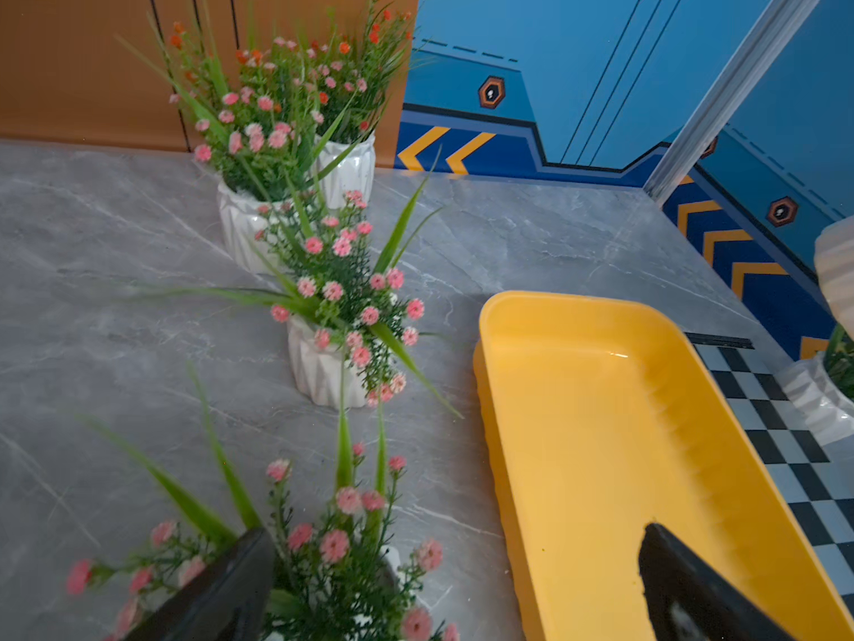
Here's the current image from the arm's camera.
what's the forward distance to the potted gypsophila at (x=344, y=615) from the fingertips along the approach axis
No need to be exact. 3 centimetres
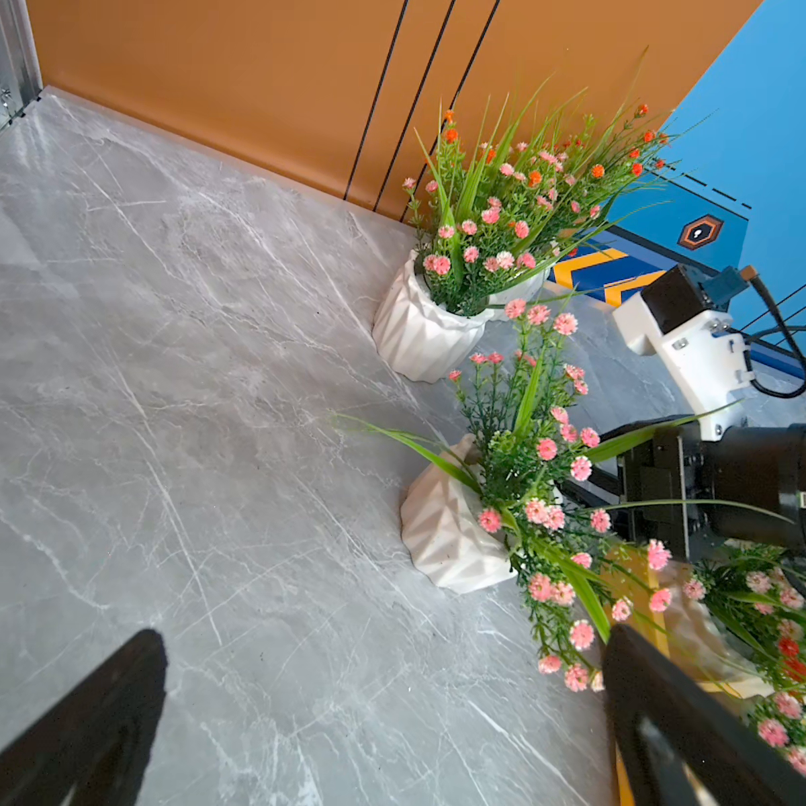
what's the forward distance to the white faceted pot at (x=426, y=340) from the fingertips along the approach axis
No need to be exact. 29 centimetres
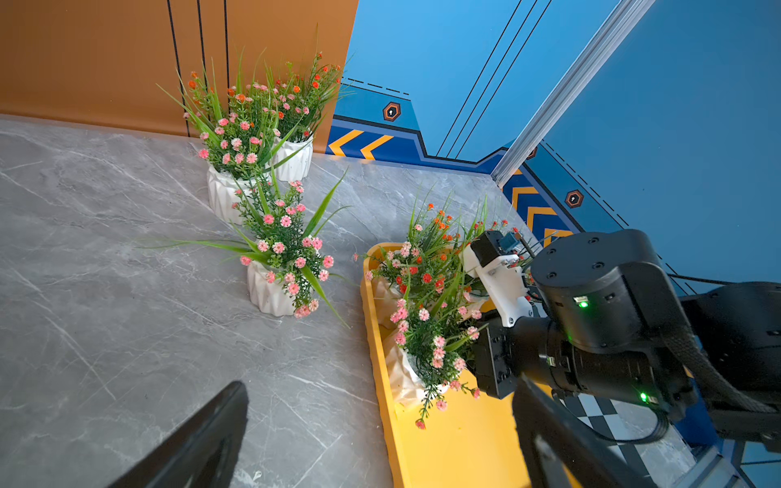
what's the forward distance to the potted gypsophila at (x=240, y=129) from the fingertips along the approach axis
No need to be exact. 30 centimetres
